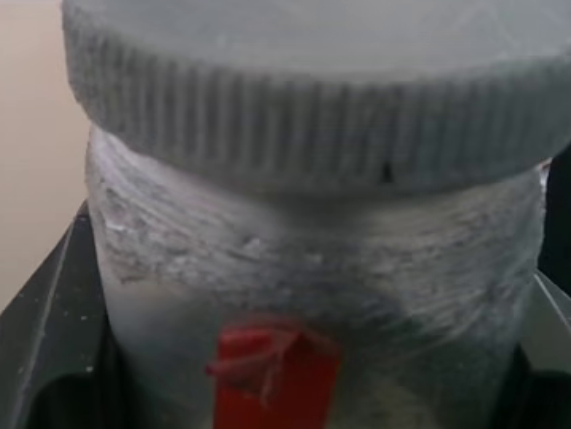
Prompt: Could you estimate how far the surface at 474,264 is from the camera?
A. 2.4 inches B. 1.2 inches
Response: A. 2.4 inches

Prompt: what depth is the surface at 438,410 at
A. 2.5 inches B. 5.0 inches
Response: A. 2.5 inches

Prompt: Quick one: depth of the surface at 72,286?
A. 4.4 inches B. 2.6 inches
Response: B. 2.6 inches

Prompt: Check whether the distance from the camera to the surface at 353,108 exceeds 3.1 inches.
A. Yes B. No
Response: B. No

